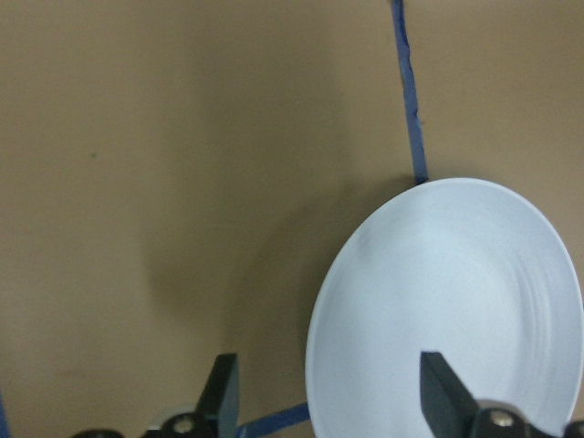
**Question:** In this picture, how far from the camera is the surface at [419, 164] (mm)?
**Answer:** I'd estimate 266 mm.

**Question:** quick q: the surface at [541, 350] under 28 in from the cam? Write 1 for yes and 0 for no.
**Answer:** 1

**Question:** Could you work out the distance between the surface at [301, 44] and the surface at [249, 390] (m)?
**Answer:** The distance is about 0.193 m.

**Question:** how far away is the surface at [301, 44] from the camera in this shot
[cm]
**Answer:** I'd estimate 23.6 cm.

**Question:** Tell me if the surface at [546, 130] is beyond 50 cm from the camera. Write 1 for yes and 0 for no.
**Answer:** 0

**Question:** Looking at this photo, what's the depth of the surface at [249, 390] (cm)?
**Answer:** 22.9 cm, roughly.

